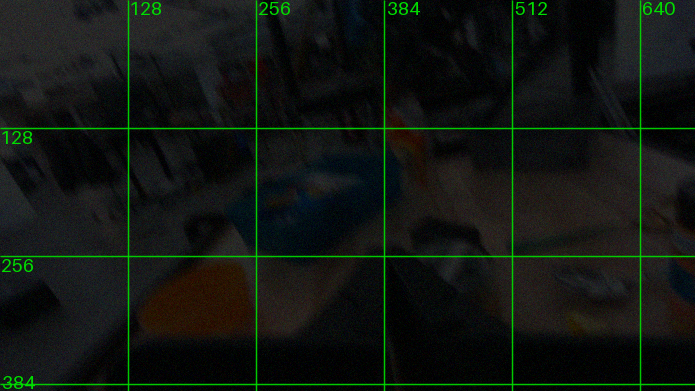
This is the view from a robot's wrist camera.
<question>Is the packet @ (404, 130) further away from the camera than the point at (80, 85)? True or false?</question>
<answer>false</answer>
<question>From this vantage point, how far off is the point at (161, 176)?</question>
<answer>465.7 cm</answer>
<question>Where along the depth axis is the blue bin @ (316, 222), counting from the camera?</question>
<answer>47.6 cm</answer>
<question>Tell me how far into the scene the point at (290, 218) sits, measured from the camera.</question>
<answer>50.4 cm</answer>
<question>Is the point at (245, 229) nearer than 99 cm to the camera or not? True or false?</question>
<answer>true</answer>
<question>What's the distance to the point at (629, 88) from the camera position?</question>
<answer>75.9 cm</answer>
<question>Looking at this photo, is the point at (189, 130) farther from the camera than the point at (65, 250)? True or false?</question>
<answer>true</answer>
